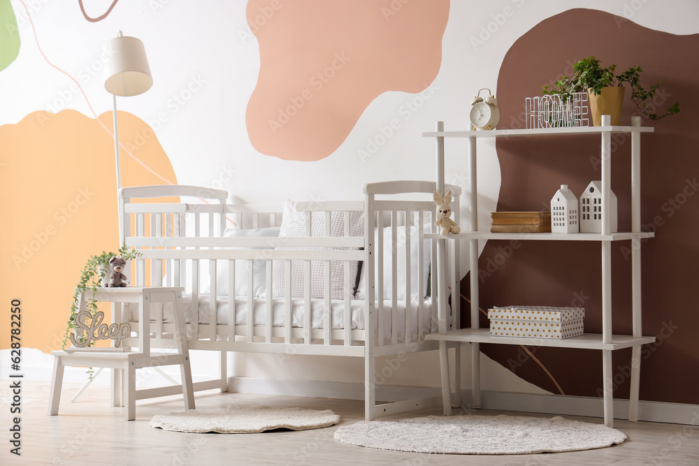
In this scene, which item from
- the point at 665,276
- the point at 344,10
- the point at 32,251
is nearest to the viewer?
the point at 665,276

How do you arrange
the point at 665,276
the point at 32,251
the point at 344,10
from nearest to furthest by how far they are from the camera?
the point at 665,276 < the point at 344,10 < the point at 32,251

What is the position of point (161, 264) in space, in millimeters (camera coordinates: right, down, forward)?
(-763, 127, 5971)

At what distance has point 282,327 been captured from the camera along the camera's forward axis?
536cm

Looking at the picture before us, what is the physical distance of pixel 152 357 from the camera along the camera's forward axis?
530cm

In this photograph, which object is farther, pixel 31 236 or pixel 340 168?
pixel 31 236

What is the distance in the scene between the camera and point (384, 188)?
5.06m

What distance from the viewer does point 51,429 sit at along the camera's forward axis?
196 inches

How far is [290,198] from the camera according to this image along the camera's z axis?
6.35 metres

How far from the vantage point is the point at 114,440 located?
464 cm

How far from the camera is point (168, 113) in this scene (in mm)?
6853

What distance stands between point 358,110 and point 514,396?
1386mm

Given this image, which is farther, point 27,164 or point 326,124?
point 27,164

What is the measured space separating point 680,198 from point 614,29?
666mm

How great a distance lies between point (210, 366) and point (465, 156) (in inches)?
66.5

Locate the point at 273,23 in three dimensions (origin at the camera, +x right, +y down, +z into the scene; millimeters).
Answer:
(-331, -916, 6437)

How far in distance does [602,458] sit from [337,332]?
1.31m

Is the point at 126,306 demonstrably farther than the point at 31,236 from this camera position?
No

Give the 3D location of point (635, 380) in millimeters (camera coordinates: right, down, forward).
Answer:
(988, 509, 5088)

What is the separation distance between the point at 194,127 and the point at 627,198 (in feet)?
7.53

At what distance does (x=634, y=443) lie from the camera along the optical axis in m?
4.49

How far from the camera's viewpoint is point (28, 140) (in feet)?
24.3

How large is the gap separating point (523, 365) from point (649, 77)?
1187 millimetres
